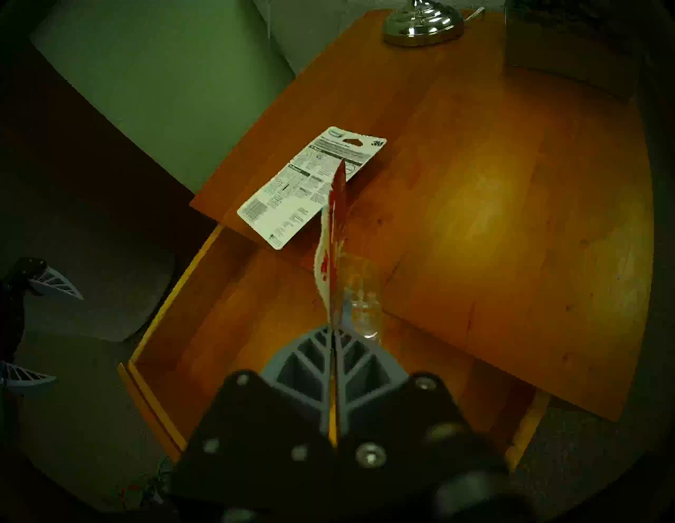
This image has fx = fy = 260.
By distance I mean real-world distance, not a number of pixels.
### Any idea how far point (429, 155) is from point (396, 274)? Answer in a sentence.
The distance is about 5.7 inches.

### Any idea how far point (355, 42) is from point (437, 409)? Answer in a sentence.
The distance is about 23.9 inches.

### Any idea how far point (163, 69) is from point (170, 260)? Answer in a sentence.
The distance is about 34.3 inches.

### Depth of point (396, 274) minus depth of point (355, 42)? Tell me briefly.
-8.5 inches.

